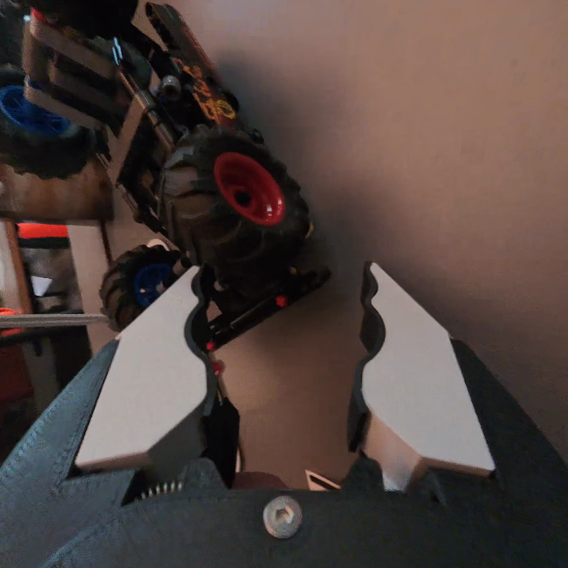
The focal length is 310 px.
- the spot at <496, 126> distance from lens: 0.113 m
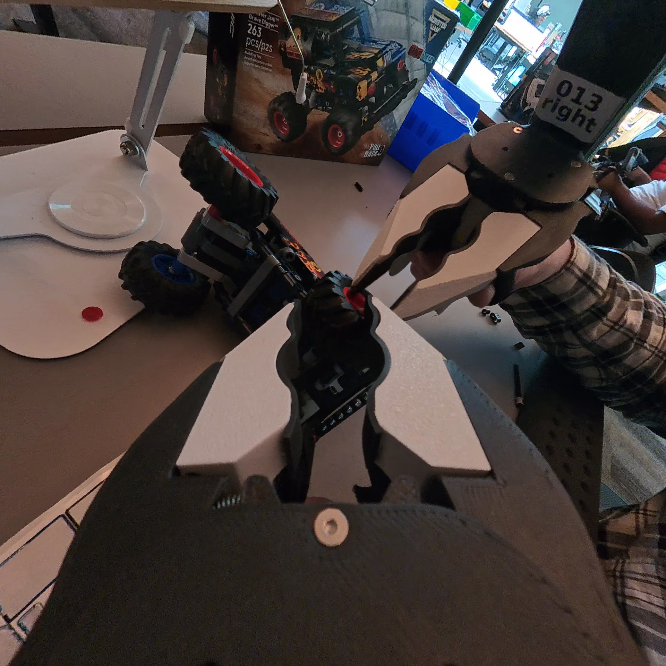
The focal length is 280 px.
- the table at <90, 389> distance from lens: 0.176 m
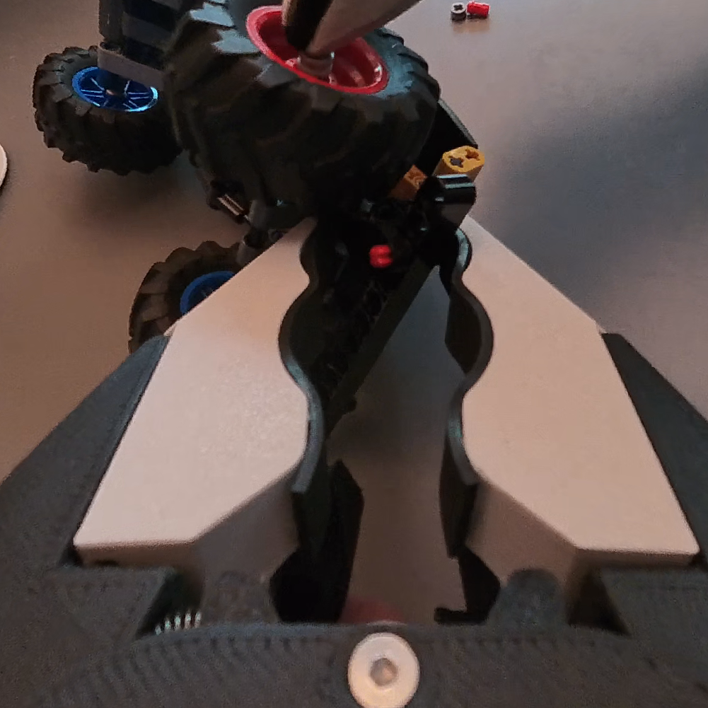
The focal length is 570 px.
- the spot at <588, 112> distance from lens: 0.214 m
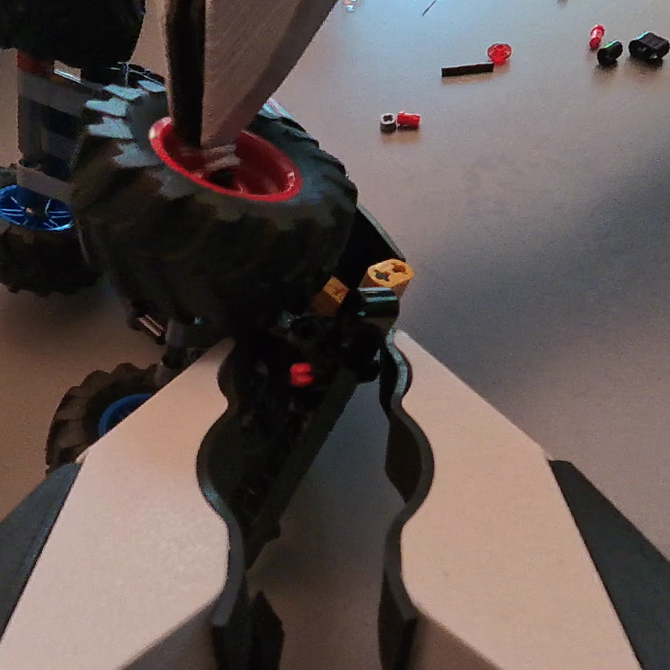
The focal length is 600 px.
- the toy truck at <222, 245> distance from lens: 0.104 m
